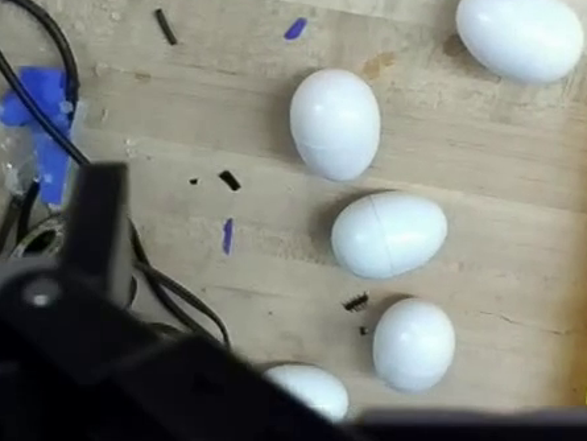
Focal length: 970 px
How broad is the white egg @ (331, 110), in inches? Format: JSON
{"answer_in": 1.7}

